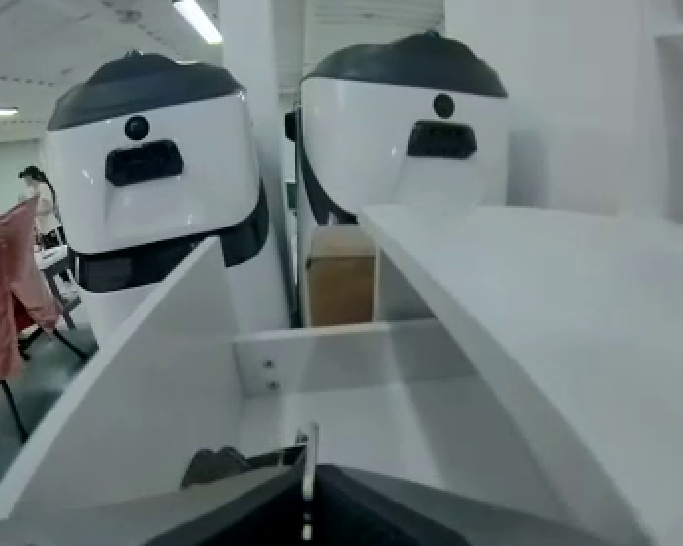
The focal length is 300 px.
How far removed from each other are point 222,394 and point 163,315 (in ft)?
0.391

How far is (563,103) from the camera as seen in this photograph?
65.9cm

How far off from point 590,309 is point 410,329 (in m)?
0.215

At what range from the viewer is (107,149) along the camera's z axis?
513 mm

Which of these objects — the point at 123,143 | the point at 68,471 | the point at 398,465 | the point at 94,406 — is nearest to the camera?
the point at 68,471

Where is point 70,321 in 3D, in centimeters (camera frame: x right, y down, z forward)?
(-180.2, 26.4, 152.0)

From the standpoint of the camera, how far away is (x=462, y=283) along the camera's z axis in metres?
0.119

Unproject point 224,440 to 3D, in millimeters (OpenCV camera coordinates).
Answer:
(-101, 144, 220)

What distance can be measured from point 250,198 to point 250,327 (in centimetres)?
34.3

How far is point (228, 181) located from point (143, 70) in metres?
0.313

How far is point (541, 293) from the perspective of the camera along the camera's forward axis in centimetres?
11.1

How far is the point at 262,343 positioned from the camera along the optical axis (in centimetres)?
29.2

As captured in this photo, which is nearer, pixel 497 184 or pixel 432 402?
pixel 432 402

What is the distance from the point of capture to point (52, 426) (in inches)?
2.56

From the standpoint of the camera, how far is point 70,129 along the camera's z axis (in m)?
0.477

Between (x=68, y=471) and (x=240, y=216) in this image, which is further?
(x=240, y=216)

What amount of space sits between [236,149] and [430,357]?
2.037ft

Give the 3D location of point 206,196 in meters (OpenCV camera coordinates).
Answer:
(-0.301, -0.180, 0.637)

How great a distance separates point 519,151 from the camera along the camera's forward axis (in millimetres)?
861

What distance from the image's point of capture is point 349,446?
25.6 cm

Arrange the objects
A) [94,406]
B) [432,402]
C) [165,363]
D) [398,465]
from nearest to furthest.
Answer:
[94,406] → [165,363] → [398,465] → [432,402]

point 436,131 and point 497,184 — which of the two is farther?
point 497,184

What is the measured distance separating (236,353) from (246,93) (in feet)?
2.264
